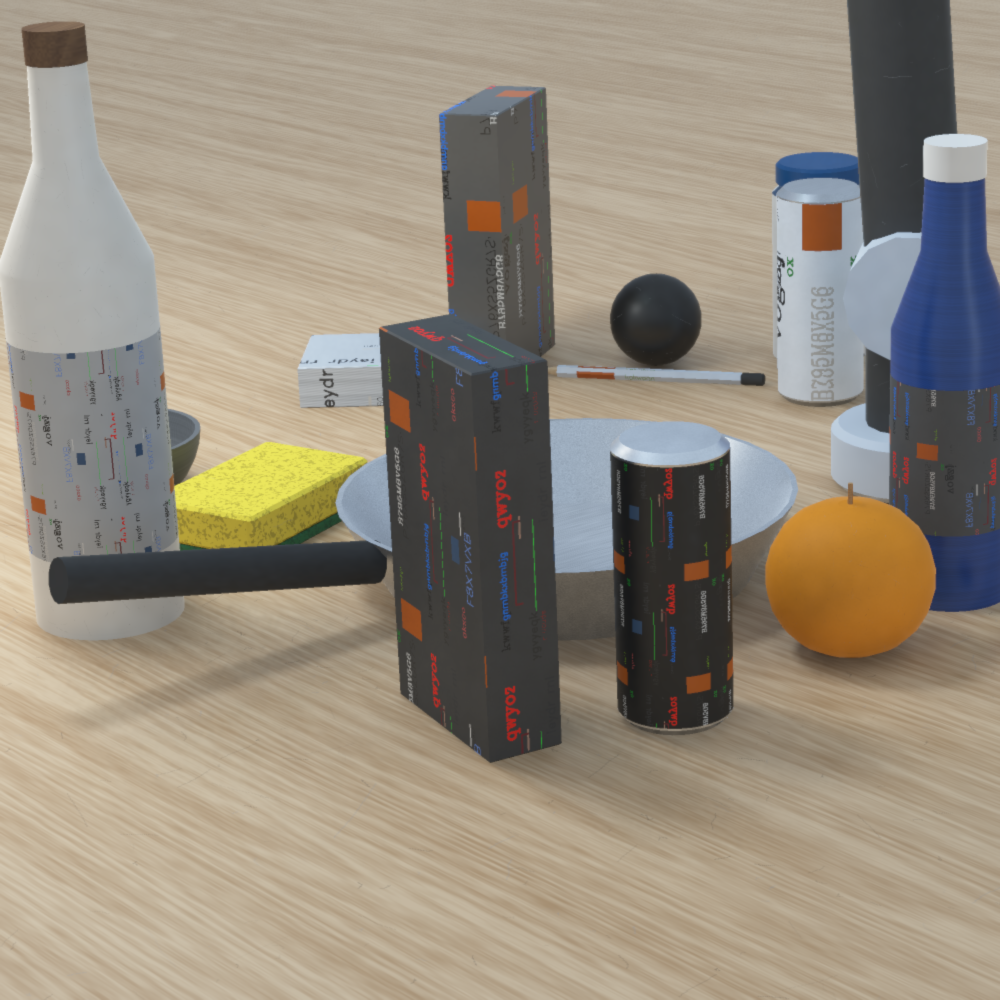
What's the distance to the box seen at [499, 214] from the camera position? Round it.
The box seen at [499, 214] is at a depth of 5 ft.
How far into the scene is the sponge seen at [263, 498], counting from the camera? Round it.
The picture puts the sponge seen at [263, 498] at a depth of 5 ft.
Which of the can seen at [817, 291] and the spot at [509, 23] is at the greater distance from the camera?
In terms of distance to the camera, between the can seen at [817, 291] and the spot at [509, 23] the larger belongs to the spot at [509, 23].
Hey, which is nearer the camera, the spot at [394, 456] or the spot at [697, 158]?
In the depth comparison of the spot at [394, 456] and the spot at [697, 158], the closer one is the spot at [394, 456].
